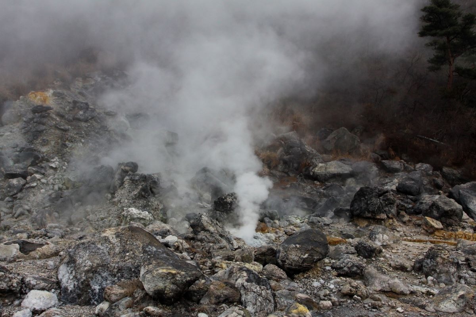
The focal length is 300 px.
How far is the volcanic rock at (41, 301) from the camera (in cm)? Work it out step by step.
Opposite edges: (22, 301), (58, 301)
Actual size ~ 36.8 cm
Size in the image = 58 - 22 = 36 px
Distance = focal length * actual size / size in the image = 300 * 36.8 / 36 = 306.7 cm
